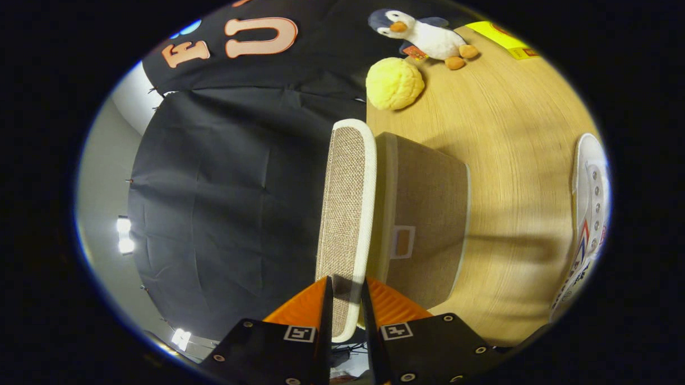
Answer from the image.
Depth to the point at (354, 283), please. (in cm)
The depth is 13.1 cm.
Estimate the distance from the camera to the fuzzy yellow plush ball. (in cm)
It's 34.3 cm away.
